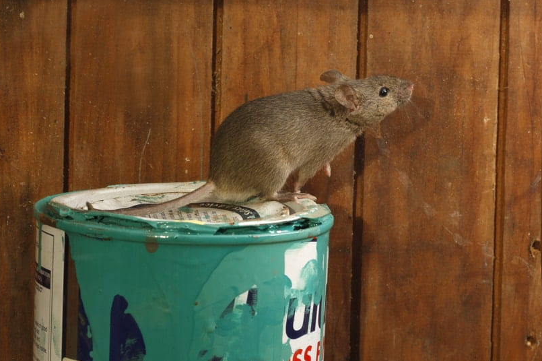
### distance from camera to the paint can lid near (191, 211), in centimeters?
33.1 centimeters

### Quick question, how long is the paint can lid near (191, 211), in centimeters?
9.3 centimeters

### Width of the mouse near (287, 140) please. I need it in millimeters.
40 millimeters

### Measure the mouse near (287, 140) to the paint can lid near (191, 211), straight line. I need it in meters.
0.044 meters

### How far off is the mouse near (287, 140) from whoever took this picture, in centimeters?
35.0 centimeters

